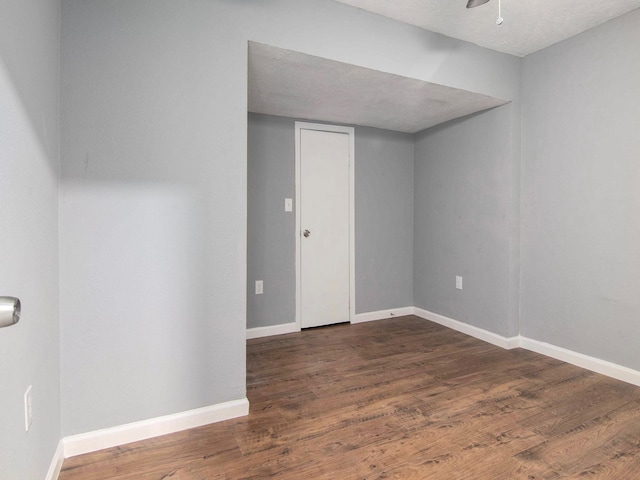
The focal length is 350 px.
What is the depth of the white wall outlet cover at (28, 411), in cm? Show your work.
Endpoints: (28, 386), (28, 431)
Real span ≈ 14.2 cm
Apparent span = 431 - 386 = 45 px
Distance = focal length * real span / apparent span = 350 * 14.2 / 45 = 110.4 cm
